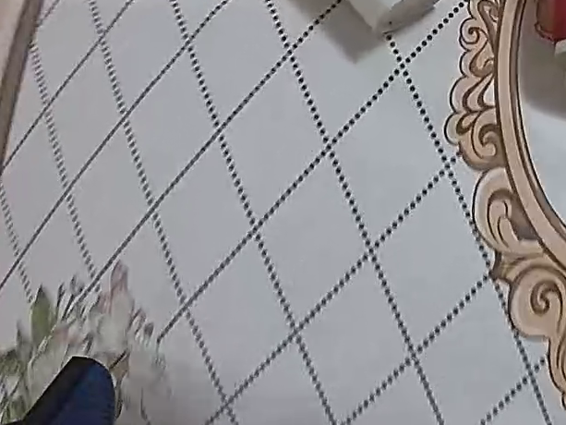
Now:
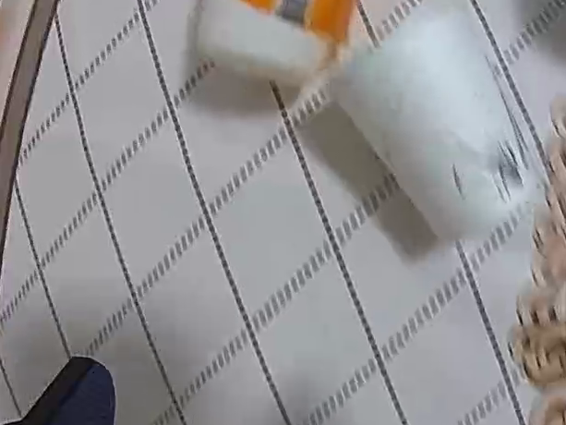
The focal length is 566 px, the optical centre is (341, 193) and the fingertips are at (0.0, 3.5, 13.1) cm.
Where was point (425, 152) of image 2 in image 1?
out of view
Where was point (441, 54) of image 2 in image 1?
out of view
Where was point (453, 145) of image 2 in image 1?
out of view
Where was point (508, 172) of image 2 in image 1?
out of view
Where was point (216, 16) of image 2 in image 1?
out of view
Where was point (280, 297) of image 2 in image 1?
[244, 100]
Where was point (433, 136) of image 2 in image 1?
out of view
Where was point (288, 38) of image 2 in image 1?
out of view
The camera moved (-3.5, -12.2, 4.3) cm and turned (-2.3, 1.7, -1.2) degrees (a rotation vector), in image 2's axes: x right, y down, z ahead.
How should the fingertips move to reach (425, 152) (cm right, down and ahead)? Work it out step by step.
Same point in image 1: out of view, so can't triangulate
Depth: about 22.3 cm
Right of the camera = (x - centre x) * depth / focal length = (425 - 341) * 22.3 / 566 = 3.3 cm
Down from the camera = (y - centre y) * depth / focal length = (152 - 193) * 22.3 / 566 = -1.6 cm
Offset = (right, down, depth) - fingertips = (3.3, -1.6, 22.3) - (0.0, 3.5, 13.1) = (3.3, -5.1, 9.2) cm
Would closing now pinch that exact spot? no
